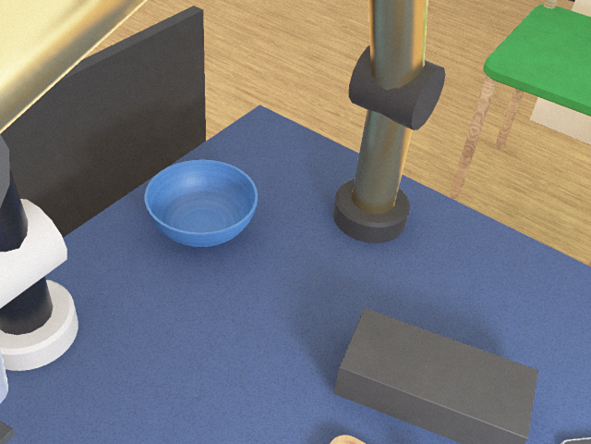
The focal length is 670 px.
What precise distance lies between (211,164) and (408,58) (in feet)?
0.983

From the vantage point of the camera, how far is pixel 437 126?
2.123 metres

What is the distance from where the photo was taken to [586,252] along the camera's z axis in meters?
1.759

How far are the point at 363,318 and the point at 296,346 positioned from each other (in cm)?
8.0

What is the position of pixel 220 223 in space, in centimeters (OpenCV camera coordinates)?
(-9.4, 0.2, 83.5)

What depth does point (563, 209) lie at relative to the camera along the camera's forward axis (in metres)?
1.876

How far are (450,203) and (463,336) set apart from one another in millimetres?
220

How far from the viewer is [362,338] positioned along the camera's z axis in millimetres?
670

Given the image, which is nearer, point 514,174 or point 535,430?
point 535,430

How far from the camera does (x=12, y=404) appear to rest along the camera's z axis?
0.640m

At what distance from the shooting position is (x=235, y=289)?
30.09 inches

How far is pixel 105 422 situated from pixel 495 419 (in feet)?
1.191

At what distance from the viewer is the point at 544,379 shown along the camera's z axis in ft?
2.323

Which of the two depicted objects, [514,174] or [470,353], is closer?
[470,353]

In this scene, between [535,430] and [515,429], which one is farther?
[535,430]

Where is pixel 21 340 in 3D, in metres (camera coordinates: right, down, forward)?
(-0.267, 0.116, 0.652)

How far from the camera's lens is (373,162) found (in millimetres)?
772

